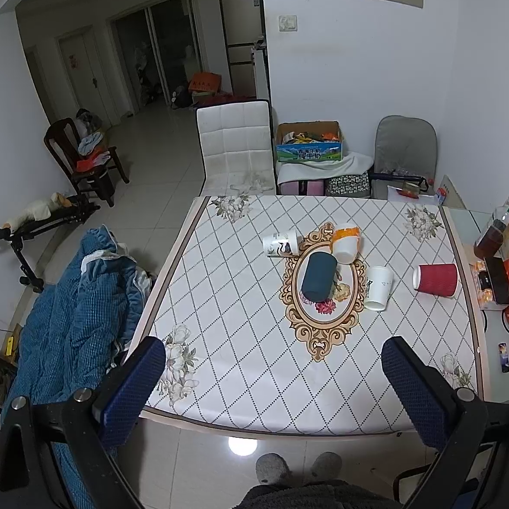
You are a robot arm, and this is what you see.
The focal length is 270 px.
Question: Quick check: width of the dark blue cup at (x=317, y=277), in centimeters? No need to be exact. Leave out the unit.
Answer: 7

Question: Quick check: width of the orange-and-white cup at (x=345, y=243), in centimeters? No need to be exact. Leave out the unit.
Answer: 7

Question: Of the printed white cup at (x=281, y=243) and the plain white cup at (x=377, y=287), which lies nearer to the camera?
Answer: plain white cup

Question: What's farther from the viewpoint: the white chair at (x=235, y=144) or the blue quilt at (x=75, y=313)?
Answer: white chair

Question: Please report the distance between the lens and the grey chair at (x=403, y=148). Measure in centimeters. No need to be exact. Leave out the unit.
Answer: 128

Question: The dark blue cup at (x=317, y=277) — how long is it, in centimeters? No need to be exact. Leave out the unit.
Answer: 12

